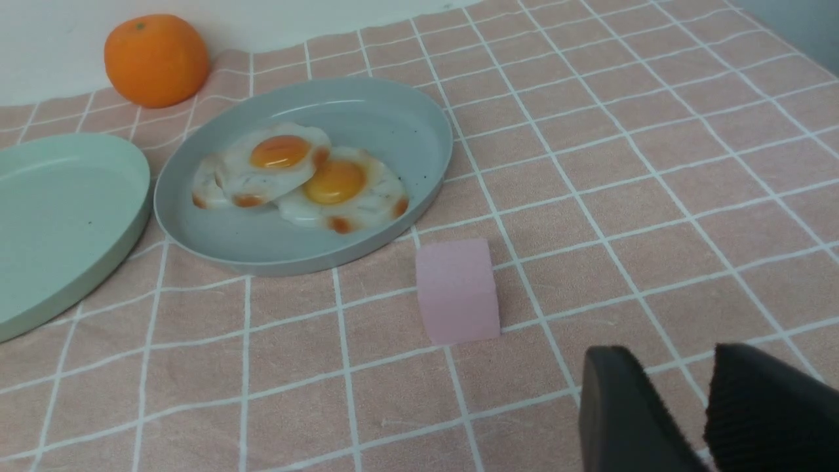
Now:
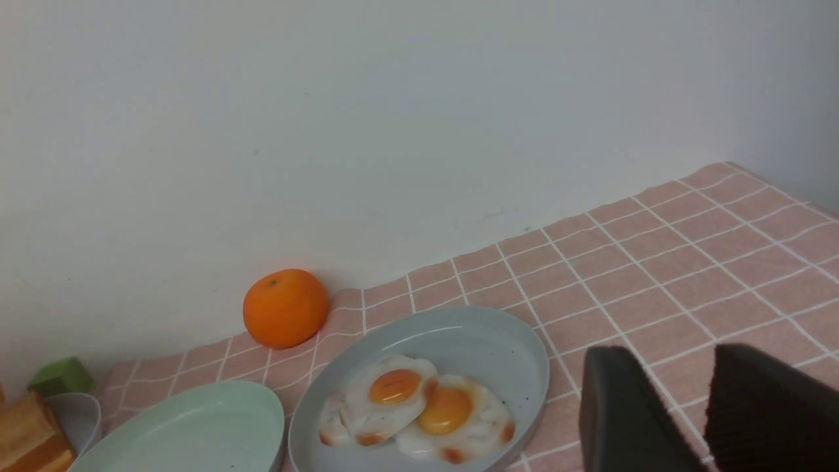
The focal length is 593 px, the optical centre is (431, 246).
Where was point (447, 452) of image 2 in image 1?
[334, 221]
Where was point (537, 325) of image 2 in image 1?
[446, 107]
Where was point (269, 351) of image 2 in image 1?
[137, 109]
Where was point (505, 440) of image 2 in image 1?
[396, 214]
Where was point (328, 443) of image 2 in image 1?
[201, 206]
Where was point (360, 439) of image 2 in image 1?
[237, 200]
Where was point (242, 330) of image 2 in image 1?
[106, 84]
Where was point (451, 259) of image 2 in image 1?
[357, 31]
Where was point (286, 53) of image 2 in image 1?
out of view
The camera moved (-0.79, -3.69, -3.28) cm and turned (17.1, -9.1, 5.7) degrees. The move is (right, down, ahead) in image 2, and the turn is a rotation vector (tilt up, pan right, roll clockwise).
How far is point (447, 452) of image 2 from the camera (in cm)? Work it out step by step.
In image 1: (334, 221)
Lens distortion: small
Corrected for the turn = (334, 221) rotated by (-17.1, 9.1, -5.7) degrees = (435, 406)
Shift in y = 406 - 452 = -46 px
Pixels from centre = 406 - 246 = 160 px
Depth = (focal length · move down - pixels from centre · move ahead) / shift = (593 · (-3.69) - 160 · (-3.28)) / (-46) = (-2188.17 - (-524.8)) / (-46) = -1663.37 / (-46) = 36.2 cm
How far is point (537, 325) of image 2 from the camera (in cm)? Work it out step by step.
In image 1: (446, 107)
Lens distortion: small
Corrected for the turn = (446, 107) rotated by (-17.1, 9.1, -5.7) degrees = (535, 280)
Shift in y = 280 - 325 = -45 px
Pixels from centre = 280 - 246 = 34 px
Depth = (focal length · move down - pixels from centre · move ahead) / shift = (593 · (-3.69) - 34 · (-3.28)) / (-45) = (-2188.17 - (-111.52)) / (-45) = -2076.65 / (-45) = 46.1 cm
